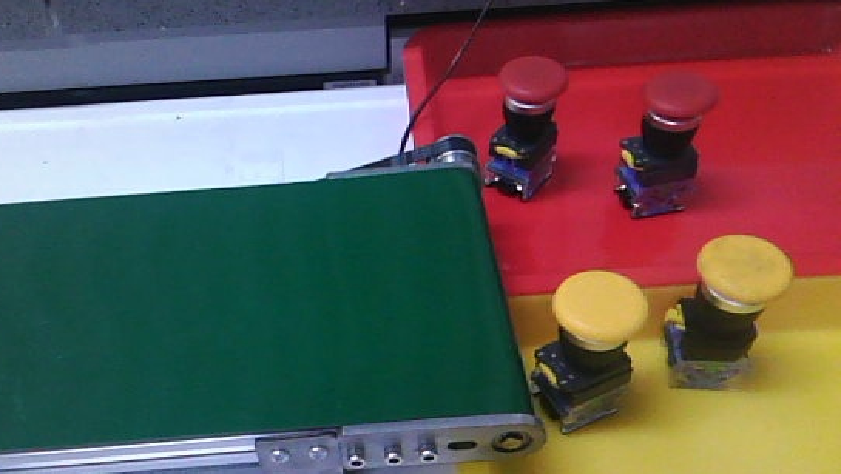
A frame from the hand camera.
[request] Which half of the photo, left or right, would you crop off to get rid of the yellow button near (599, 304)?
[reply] right
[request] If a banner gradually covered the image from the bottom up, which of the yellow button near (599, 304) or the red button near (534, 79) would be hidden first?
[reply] the yellow button
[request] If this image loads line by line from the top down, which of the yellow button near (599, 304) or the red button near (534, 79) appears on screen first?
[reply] the red button
